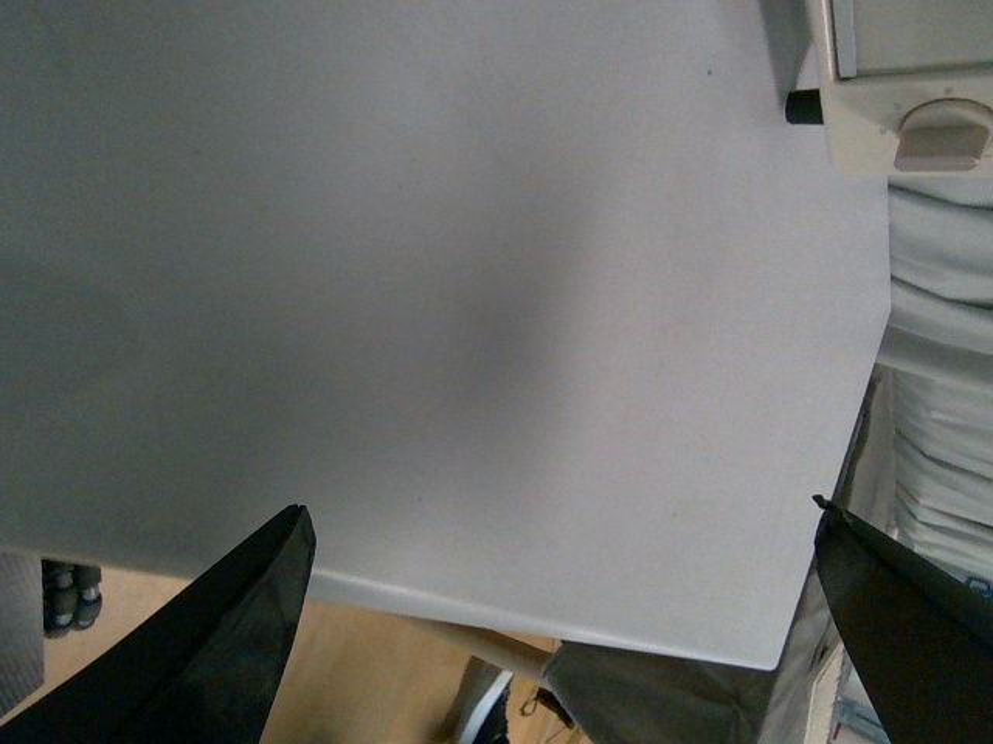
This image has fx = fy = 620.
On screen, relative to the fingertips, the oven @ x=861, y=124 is higher.
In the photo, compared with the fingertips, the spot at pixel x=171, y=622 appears lower.
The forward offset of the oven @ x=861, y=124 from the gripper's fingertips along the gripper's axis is 24 cm.
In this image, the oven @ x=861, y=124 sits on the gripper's right.
